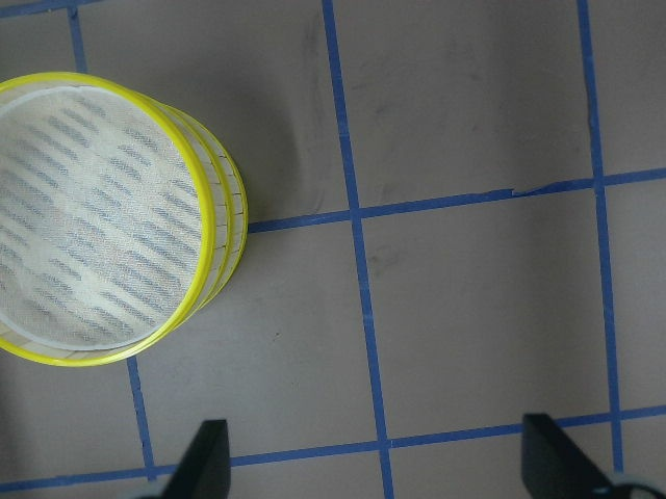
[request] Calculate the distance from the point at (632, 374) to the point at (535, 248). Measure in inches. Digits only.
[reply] 6.5
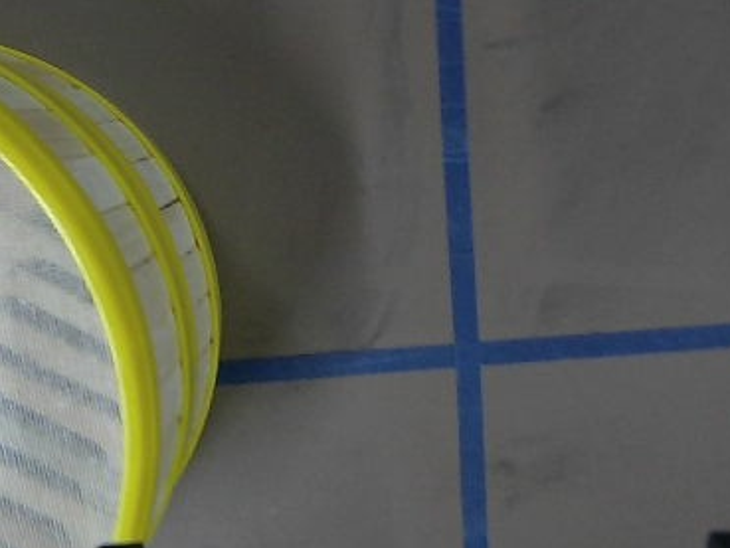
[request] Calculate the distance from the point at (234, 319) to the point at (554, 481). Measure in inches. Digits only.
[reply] 5.6
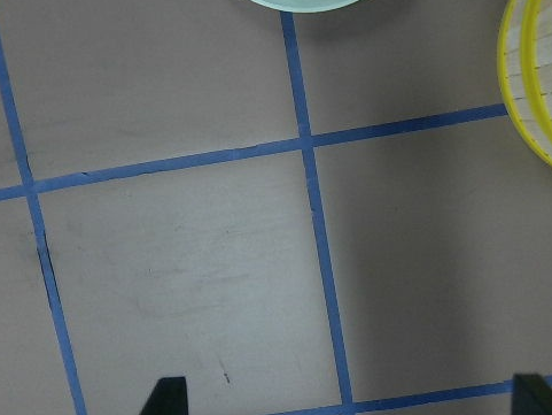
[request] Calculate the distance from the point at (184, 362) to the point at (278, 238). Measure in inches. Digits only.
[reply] 5.5
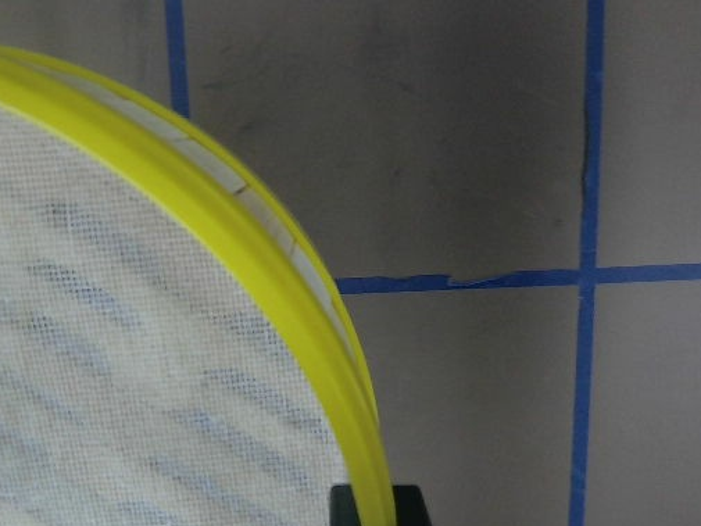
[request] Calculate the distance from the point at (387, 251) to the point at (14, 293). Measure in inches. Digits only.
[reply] 10.1
